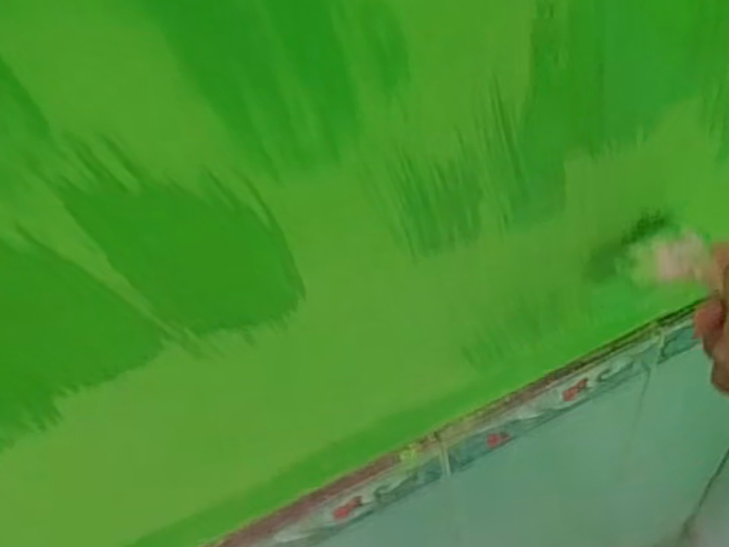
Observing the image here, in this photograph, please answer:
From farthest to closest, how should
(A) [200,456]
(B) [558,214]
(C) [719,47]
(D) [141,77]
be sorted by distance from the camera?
(A) [200,456] > (B) [558,214] > (C) [719,47] > (D) [141,77]

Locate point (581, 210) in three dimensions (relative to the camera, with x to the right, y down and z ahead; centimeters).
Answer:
(12.6, -3.7, 50.1)

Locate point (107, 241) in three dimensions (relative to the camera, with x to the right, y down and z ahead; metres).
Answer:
(-0.098, -0.011, 0.376)

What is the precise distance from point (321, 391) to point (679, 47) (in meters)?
0.295

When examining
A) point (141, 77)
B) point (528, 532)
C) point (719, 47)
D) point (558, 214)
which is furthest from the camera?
point (528, 532)

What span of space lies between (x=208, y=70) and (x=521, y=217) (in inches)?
8.11

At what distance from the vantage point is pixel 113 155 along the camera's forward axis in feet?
1.136

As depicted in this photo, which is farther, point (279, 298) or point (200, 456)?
point (200, 456)

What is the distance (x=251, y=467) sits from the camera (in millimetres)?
594

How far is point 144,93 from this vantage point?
1.092 ft

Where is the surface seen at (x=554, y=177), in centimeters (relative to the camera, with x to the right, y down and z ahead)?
(10.2, -5.2, 46.8)

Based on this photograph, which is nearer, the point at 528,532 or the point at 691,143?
the point at 691,143

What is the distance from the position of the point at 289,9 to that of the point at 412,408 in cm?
34.3

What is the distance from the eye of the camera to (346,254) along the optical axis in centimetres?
44.7

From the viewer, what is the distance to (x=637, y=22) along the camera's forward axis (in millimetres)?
405

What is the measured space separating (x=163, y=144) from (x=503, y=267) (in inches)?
8.84

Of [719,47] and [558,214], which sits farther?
[558,214]

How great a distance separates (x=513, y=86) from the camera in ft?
1.325

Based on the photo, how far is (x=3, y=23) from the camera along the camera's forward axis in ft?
0.976

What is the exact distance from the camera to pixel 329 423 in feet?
1.945

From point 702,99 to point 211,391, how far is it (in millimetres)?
331

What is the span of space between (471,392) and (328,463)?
0.371 feet

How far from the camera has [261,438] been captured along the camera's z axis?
58.2 centimetres
